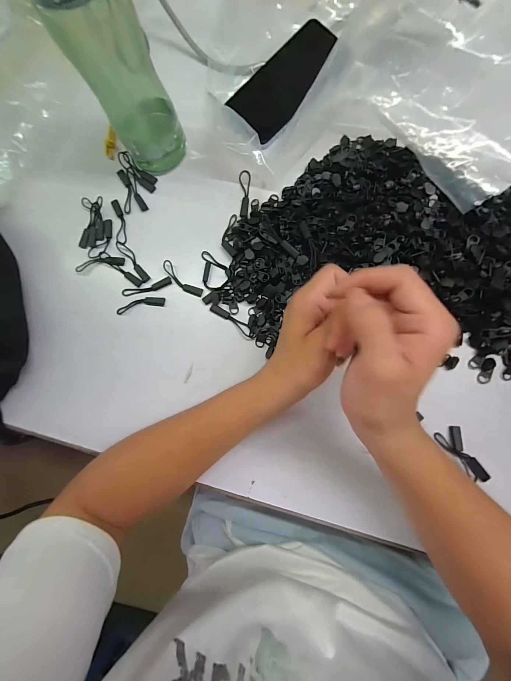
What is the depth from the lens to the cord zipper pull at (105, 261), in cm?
34.9
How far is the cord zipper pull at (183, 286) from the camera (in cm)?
33.9
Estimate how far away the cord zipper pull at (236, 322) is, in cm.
32.9
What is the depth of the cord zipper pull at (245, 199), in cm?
34.9
